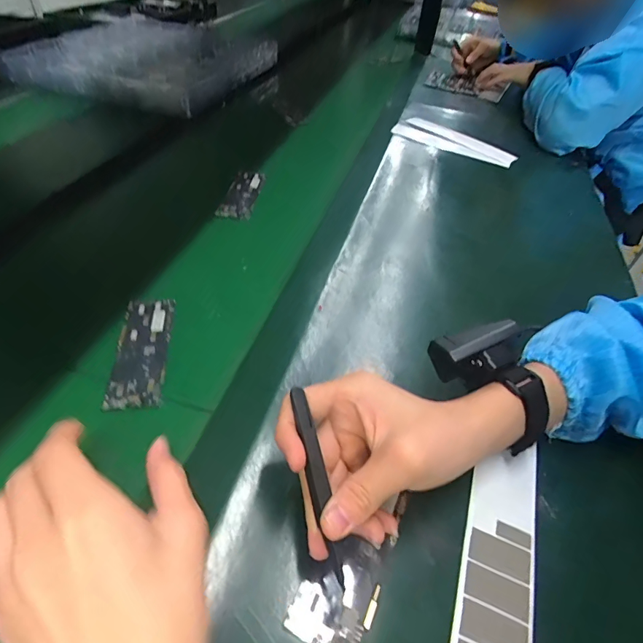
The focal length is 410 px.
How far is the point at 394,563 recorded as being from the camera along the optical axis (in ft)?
0.856

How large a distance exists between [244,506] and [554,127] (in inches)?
28.29

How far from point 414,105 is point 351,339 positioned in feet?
2.145

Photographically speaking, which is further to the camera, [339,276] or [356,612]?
[339,276]

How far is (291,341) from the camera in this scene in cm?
37.9

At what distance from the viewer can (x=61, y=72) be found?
2.444ft

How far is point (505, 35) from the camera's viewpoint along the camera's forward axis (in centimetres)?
115.1

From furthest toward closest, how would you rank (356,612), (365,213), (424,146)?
(424,146) > (365,213) > (356,612)

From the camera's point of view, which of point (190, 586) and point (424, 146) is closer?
point (190, 586)

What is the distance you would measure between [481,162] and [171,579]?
2.308 ft

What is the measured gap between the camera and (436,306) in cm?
44.9

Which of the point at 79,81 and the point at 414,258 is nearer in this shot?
the point at 414,258

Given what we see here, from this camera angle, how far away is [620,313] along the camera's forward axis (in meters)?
0.333

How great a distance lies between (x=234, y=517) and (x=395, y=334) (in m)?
0.222

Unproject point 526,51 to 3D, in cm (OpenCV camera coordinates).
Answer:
(54.6, -71.8, 108.9)

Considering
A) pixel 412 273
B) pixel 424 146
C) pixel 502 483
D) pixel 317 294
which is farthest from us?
pixel 424 146

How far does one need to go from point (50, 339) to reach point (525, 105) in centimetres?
100.8

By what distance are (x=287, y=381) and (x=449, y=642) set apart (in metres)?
0.204

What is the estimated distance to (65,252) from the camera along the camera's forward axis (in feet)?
2.603

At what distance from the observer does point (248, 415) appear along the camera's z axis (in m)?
0.329

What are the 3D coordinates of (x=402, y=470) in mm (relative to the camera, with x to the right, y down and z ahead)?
(44, 82, 226)

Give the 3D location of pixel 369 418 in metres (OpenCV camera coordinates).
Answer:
(0.030, 0.059, 0.252)

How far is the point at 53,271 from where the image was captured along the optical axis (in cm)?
79.1
